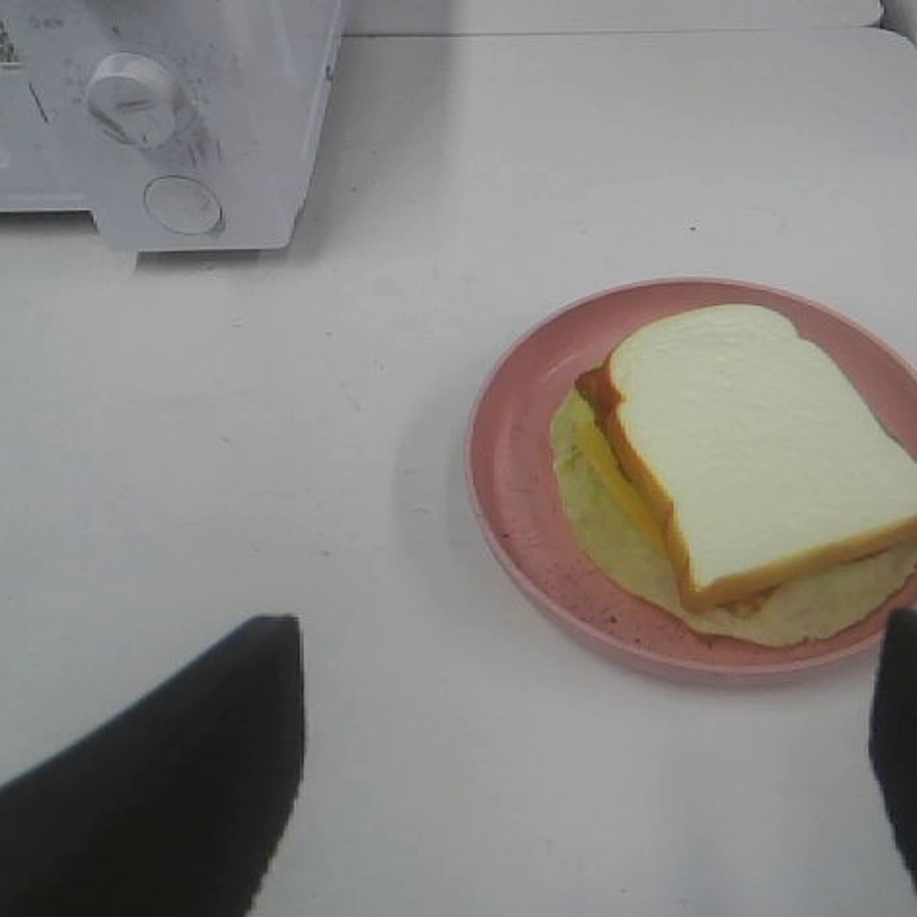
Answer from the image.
**How long is a straight line from the fingertips to the pink plate @ (522, 507)?**
30.1 cm

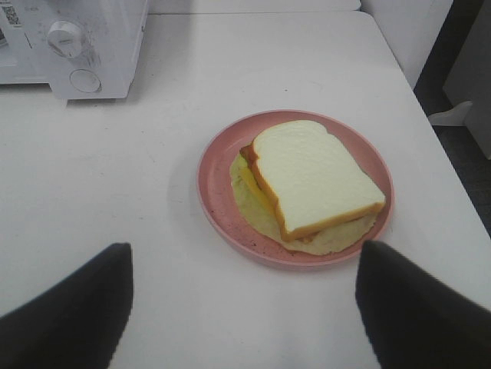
**How long is a straight line from the fingertips to the sandwich @ (314, 177)?**
27.5 cm

